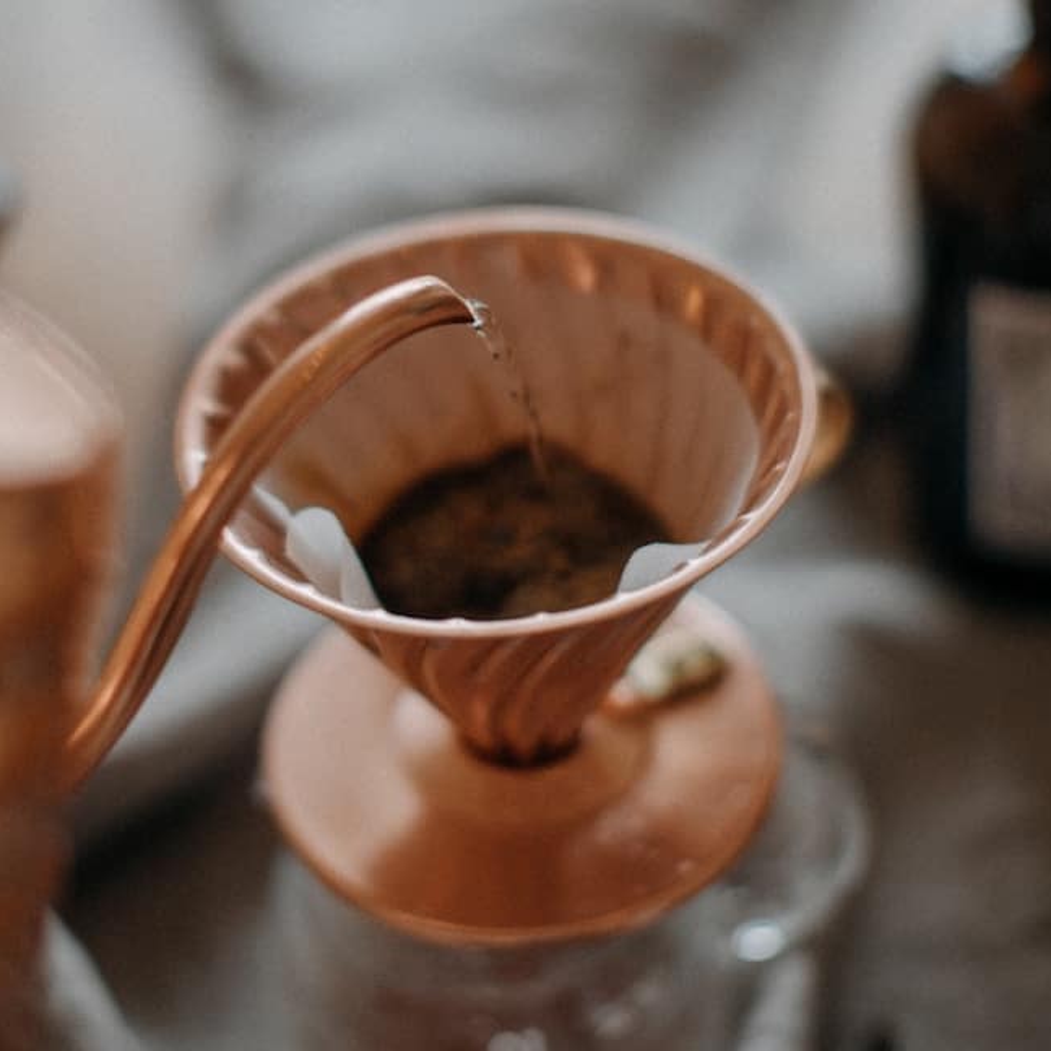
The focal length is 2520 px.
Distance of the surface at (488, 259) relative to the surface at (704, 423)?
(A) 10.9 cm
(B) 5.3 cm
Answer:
(B) 5.3 cm
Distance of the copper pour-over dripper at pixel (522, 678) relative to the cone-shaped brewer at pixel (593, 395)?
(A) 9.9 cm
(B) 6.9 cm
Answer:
(B) 6.9 cm
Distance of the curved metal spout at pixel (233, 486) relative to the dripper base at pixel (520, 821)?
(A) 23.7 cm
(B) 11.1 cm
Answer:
(B) 11.1 cm
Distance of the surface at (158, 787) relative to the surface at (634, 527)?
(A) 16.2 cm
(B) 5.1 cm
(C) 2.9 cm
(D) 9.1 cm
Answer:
(A) 16.2 cm
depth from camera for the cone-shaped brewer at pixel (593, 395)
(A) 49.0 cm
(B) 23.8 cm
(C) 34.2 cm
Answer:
(A) 49.0 cm
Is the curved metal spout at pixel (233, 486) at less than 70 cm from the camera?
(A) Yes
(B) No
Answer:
(A) Yes
